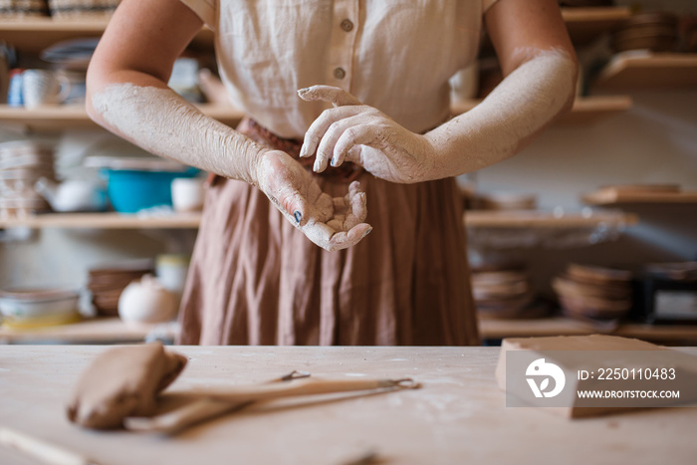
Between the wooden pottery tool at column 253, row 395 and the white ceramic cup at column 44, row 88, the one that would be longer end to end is the wooden pottery tool.
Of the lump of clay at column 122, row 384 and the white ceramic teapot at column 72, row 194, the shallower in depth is the lump of clay.
